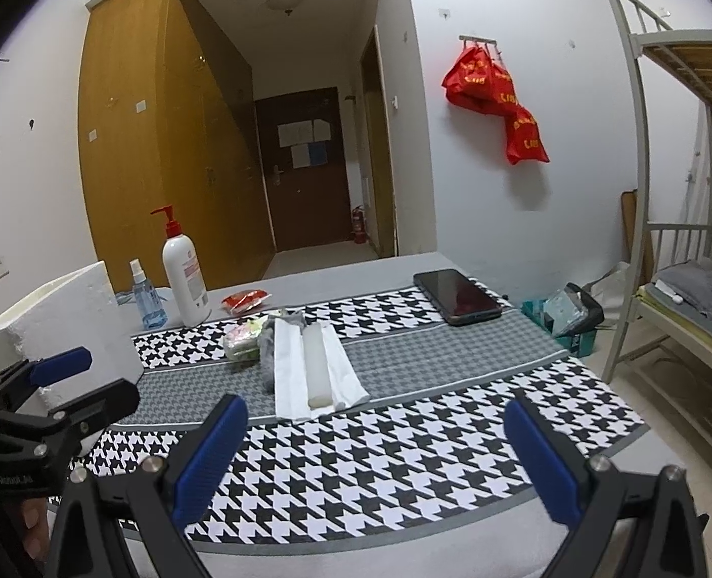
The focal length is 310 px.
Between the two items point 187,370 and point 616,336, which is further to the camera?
point 616,336

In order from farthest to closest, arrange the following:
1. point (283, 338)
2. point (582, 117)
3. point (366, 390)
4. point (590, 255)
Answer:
1. point (590, 255)
2. point (582, 117)
3. point (283, 338)
4. point (366, 390)

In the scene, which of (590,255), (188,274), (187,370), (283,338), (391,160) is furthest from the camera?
(391,160)

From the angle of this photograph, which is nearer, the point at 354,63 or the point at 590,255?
the point at 590,255

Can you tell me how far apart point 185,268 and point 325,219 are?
3580mm

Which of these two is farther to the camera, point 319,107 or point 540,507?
point 319,107

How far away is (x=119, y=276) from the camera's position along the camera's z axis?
4.561 feet

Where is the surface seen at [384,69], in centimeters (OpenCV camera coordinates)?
(16.3, -146.2, 167.9)

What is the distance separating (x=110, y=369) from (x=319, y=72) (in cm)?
406.2

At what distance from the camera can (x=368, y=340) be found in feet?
1.175

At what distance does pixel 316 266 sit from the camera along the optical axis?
3.210 m

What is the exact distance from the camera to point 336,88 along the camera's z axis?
329.1 cm

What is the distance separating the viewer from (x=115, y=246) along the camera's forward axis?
132.5 centimetres

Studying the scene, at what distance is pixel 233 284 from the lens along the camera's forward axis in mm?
2214

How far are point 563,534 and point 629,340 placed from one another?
173.0 cm

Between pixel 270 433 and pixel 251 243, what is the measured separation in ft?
9.395

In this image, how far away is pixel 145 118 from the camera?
1.113m

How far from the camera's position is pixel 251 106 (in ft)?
10.172

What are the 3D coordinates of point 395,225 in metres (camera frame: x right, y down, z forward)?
(0.282, -0.462, 2.193)

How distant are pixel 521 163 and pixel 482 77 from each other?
0.487m

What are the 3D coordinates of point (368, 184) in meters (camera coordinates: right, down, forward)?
(0.123, -1.084, 3.076)

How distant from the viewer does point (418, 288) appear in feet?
1.569

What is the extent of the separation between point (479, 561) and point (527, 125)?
1535mm
